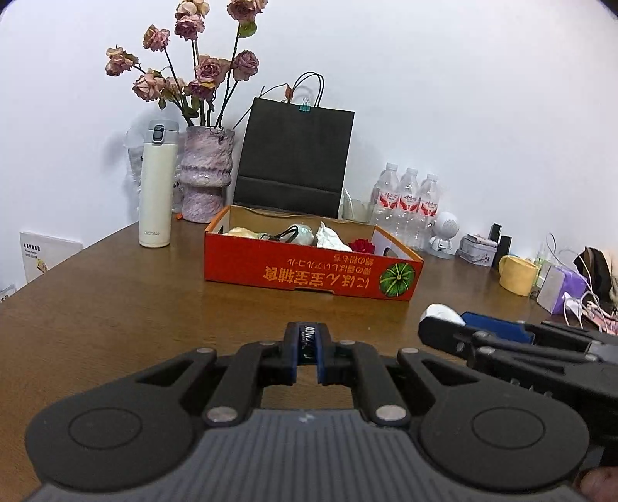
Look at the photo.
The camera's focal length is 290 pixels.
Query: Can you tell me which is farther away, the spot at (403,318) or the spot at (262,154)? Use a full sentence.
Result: Of the spot at (403,318) and the spot at (262,154), the more distant from the viewpoint is the spot at (262,154).
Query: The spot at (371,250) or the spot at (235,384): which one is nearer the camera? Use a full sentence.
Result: Between the spot at (371,250) and the spot at (235,384), the one closer to the camera is the spot at (235,384).
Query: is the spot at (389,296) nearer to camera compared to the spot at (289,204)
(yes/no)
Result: Yes.
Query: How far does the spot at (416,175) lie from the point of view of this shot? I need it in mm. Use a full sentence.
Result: The distance from the camera to the spot at (416,175) is 743 millimeters.
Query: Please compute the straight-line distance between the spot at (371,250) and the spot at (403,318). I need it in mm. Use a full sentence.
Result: The actual distance between the spot at (371,250) and the spot at (403,318) is close to 241 millimeters.
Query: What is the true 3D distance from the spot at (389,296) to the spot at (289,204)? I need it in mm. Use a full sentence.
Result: The spot at (389,296) and the spot at (289,204) sit about 354 millimeters from each other.
